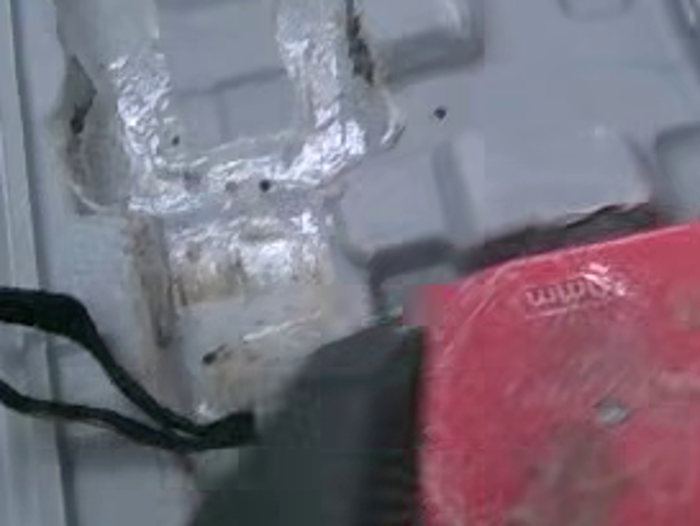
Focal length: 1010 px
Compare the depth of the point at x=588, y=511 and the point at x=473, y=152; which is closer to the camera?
the point at x=588, y=511
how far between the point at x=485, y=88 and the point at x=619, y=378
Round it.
6cm
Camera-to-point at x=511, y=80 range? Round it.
17cm
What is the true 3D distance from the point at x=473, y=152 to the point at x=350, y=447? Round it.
9cm
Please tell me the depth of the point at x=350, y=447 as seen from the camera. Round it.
7cm
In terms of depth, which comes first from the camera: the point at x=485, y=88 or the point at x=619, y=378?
the point at x=619, y=378
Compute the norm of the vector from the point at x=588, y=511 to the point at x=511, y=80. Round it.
8cm
